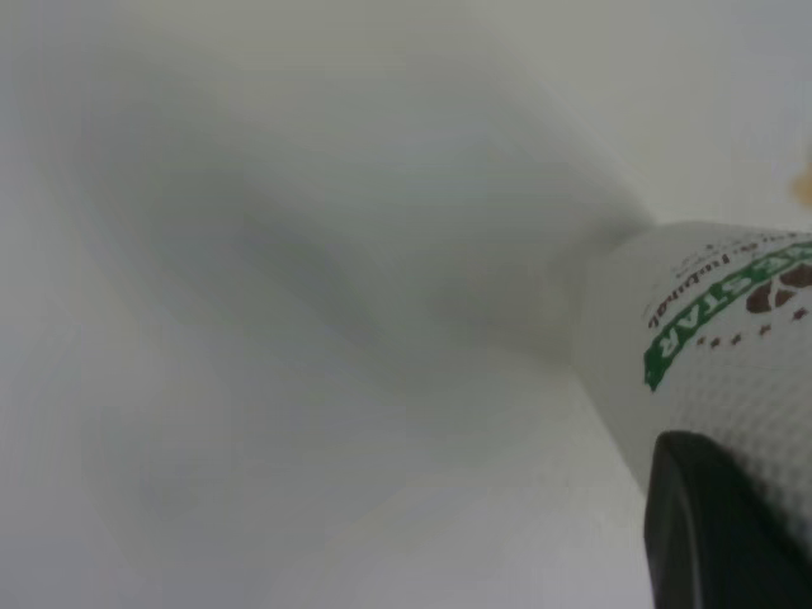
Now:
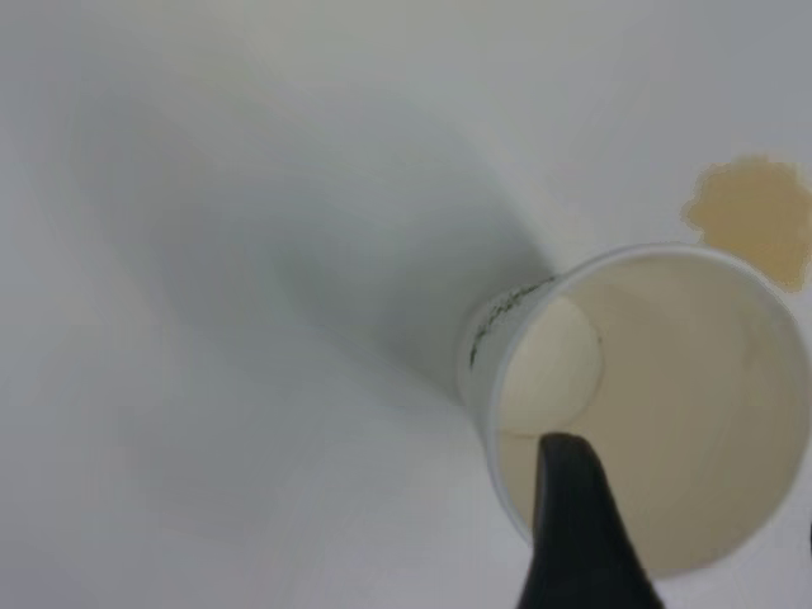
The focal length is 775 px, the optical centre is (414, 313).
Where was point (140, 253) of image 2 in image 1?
[88, 246]
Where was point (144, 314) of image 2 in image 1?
[95, 325]
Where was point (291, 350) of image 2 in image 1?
[287, 369]
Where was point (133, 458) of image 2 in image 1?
[87, 511]
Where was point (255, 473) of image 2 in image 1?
[244, 526]
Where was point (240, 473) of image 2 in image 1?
[225, 526]
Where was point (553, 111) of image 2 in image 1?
[620, 56]
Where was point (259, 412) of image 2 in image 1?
[248, 449]
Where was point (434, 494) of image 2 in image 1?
[470, 545]
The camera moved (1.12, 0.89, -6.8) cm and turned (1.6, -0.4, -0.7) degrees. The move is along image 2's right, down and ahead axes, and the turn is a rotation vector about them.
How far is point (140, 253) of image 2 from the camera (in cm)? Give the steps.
In image 1: (88, 246)
Lens distortion: small
Without the rotation = (88, 246) rotated by (-1.6, 0.4, 0.7) degrees = (96, 264)
Shift in x = 96 - 140 = -44 px
Pixels from centre = 96 - 414 = -318 px
Depth = (focal length · move right - pixels from centre · move ahead) / shift = (775 · 1.12 - (-318) · (-6.8)) / (-44) = (868 - 2162.4) / (-44) = -1294.4 / (-44) = 29.4 cm
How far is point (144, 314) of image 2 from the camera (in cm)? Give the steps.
In image 1: (95, 325)
Lens distortion: small
Without the rotation = (95, 325) rotated by (-1.6, 0.4, 0.7) degrees = (101, 343)
Shift in x = 101 - 144 = -43 px
Pixels from centre = 101 - 414 = -313 px
Depth = (focal length · move right - pixels from centre · move ahead) / shift = (775 · 1.12 - (-313) · (-6.8)) / (-43) = (868 - 2128.4) / (-43) = -1260.4 / (-43) = 29.3 cm
